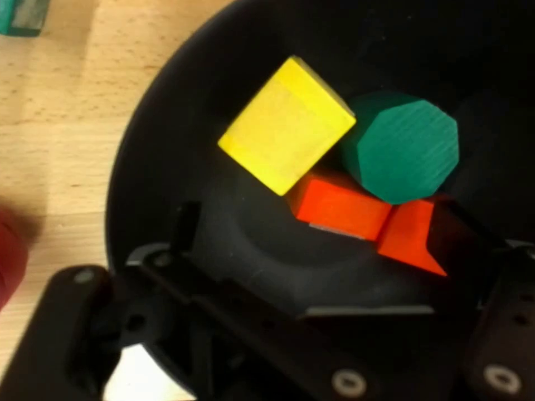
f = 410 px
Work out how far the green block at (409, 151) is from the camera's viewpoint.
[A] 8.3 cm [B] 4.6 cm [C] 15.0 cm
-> [C] 15.0 cm
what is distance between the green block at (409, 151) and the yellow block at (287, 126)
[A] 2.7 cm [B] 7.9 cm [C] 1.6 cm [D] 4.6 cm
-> [D] 4.6 cm
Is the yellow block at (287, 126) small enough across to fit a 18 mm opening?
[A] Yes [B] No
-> [B] No
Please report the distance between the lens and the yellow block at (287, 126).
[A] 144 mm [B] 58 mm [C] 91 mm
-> [A] 144 mm
